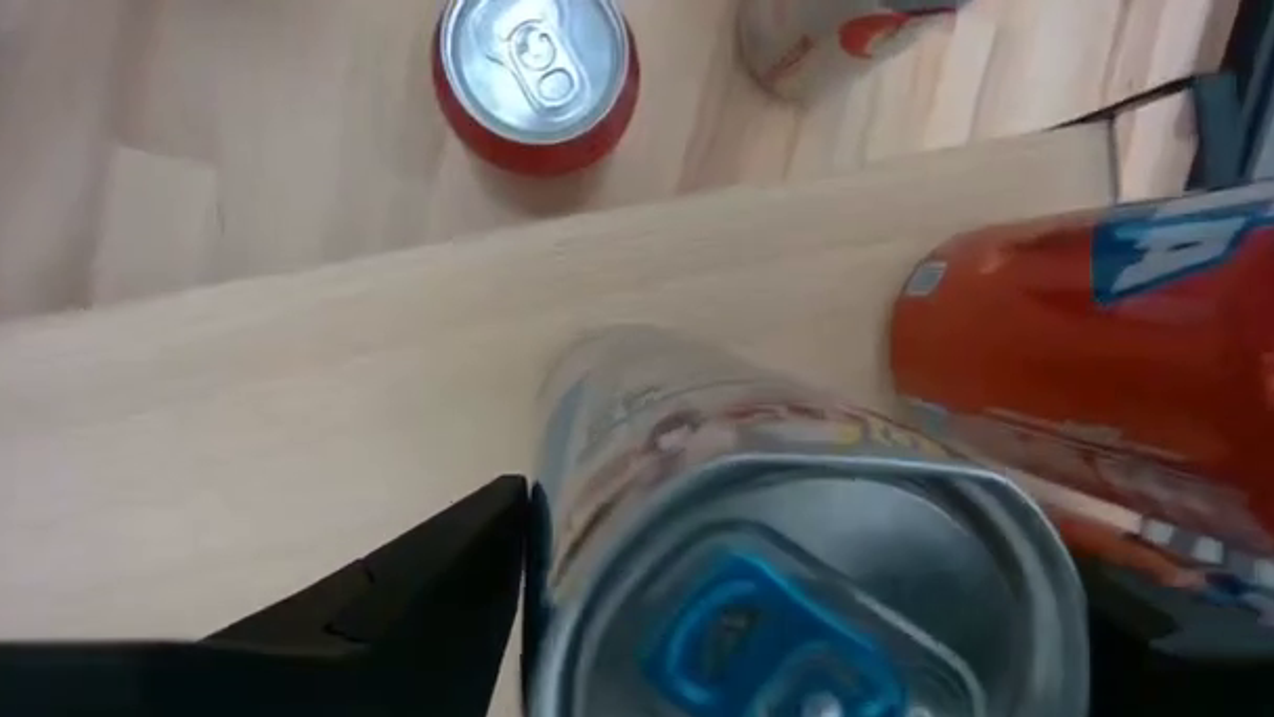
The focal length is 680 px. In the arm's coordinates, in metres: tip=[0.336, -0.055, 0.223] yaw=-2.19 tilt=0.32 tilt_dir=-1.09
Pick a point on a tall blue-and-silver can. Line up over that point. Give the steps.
Tall blue-and-silver can: pixel (791, 577)
Spot straight below the gripper: (713, 496)
Error right in the picture: about -0.006 m (measured parallel to the ground, though from here the point appears right of the landing spot)
Error up in the picture: about 0.005 m (measured parallel to the ground, though from here the point appears below the landing spot)
Picture right, in the arm's axes = (cos(yaw), sin(yaw)) = (cos(-2.19), sin(-2.19)) = (-0.580, -0.814)
Picture up, in the arm's axes = (-sin(yaw), cos(yaw)) = (0.814, -0.580)
Move = error right * picture right + error up * picture up = -0.006 * (-0.580, -0.814) + 0.005 * (0.814, -0.580) = (0.008, 0.002) m
Target = tip + move = (0.336, -0.055) + (0.008, 0.002) = (0.344, -0.053) m
Distance to move = sqrt(0.008^2 + 0.002^2) = 0.008 m
Lined up before moving (within 0.02 m)? 0.008 < 0.02, so yes
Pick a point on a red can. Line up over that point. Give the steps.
Red can: pixel (1115, 315)
Spot straight below the gripper: (713, 496)
Error right in the picture: about 0.070 m
Error up in the picture: about 0.029 m
Picture right, in the arm's axes = (cos(yaw), sin(yaw)) = (cos(-2.19), sin(-2.19)) = (-0.580, -0.814)
Picture up, in the arm's axes = (-sin(yaw), cos(yaw)) = (0.814, -0.580)
Move = error right * picture right + error up * picture up = 0.070 * (-0.580, -0.814) + 0.029 * (0.814, -0.580) = (-0.017, -0.074) m
Target = tip + move = (0.336, -0.055) + (-0.017, -0.074) = (0.319, -0.129) m
Distance to move = sqrt((-0.017)^2 + (-0.074)^2) = 0.076 m
Lined up before moving (within 0.02 m)? 0.076 >= 0.02, so no
